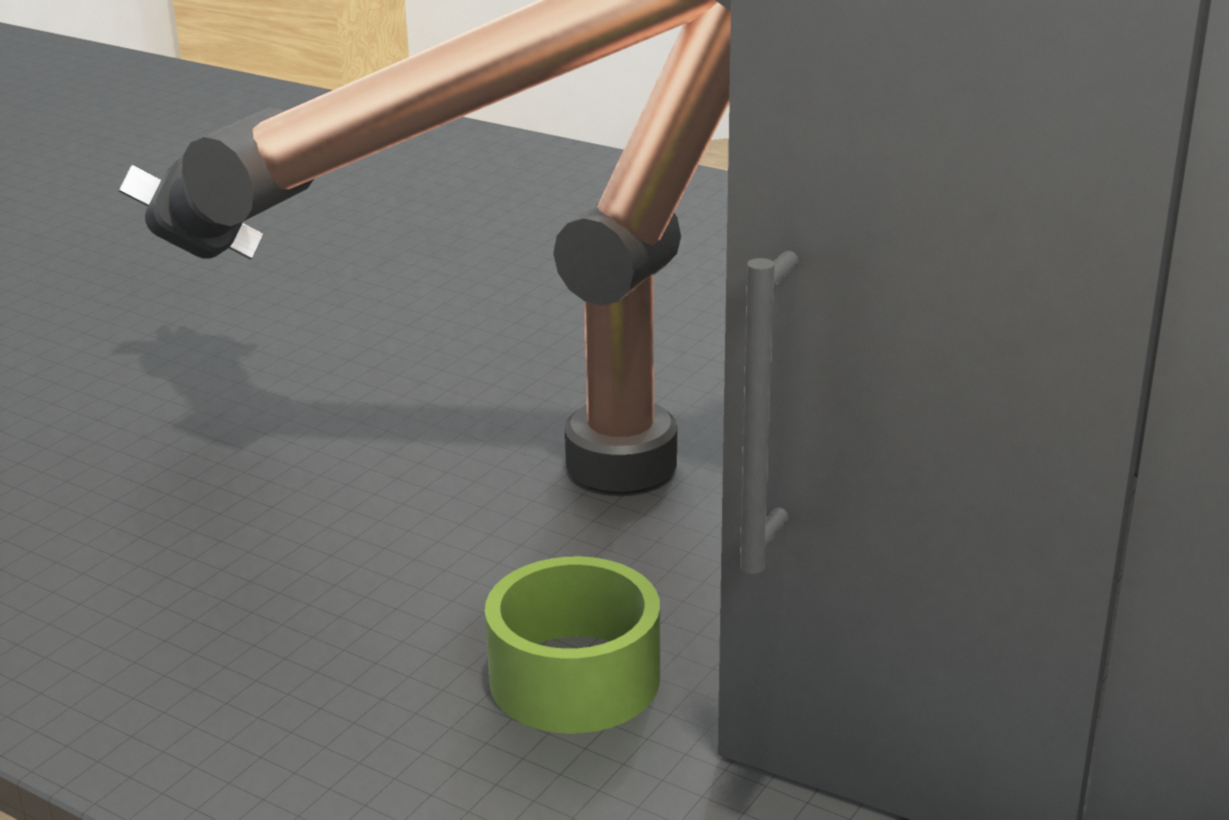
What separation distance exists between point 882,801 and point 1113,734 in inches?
4.82

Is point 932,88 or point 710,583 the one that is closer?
point 932,88

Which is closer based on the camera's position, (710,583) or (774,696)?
(774,696)

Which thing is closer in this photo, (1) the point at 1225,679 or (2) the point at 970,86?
(2) the point at 970,86

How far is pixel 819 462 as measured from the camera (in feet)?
2.445

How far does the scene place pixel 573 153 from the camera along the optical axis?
5.346 feet

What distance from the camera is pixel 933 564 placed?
74.0 centimetres

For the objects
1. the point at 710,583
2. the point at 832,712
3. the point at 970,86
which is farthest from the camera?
the point at 710,583

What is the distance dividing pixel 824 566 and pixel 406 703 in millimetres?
256

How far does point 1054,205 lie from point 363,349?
2.358 feet

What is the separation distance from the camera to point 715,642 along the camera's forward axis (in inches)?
37.01

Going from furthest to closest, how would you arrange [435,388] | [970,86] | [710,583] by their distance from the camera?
[435,388] → [710,583] → [970,86]

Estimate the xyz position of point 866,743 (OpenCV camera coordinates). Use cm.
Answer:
(11.9, 15.8, 80.3)

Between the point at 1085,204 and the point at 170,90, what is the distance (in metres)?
1.375

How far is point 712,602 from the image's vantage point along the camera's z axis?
974 millimetres

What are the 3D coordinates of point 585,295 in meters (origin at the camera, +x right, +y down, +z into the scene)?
(-0.018, -0.069, 1.024)

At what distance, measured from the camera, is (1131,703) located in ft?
2.405

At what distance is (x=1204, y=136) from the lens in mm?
612

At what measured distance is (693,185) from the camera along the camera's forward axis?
60.99 inches

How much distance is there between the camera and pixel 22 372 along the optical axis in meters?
1.242

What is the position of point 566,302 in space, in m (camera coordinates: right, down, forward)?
(-0.037, -0.084, 1.332)

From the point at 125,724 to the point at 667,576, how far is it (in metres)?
0.315

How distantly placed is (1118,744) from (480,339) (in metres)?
0.654
